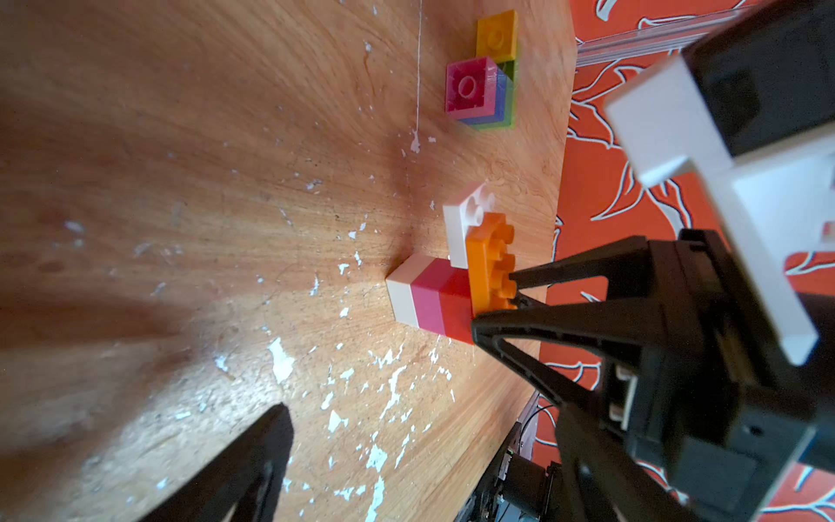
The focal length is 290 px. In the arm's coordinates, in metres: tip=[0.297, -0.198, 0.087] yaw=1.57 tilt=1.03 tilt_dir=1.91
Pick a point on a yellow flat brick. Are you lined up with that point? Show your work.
Yellow flat brick: pixel (497, 37)
Spot straight below the gripper: (292, 357)
Gap right in the picture ≈ 0.182 m
Gap up in the picture ≈ 0.186 m
Picture right, in the arm's axes = (cos(yaw), sin(yaw)) = (cos(1.57), sin(1.57)) = (0.001, 1.000)
Picture up, in the arm's axes = (-sin(yaw), cos(yaw)) = (-1.000, 0.001)
Move = gap right · picture right + gap up · picture up = 0.182 · (0.001, 1.000) + 0.186 · (-1.000, 0.001) = (-0.186, 0.182) m
Target = tip + move = (0.297, -0.198) + (-0.186, 0.182) = (0.111, -0.016) m
Length of the move = √((-0.186)² + 0.182²) = 0.260 m
Lined up (within 0.02 m)? 0.260 ≥ 0.02, so no
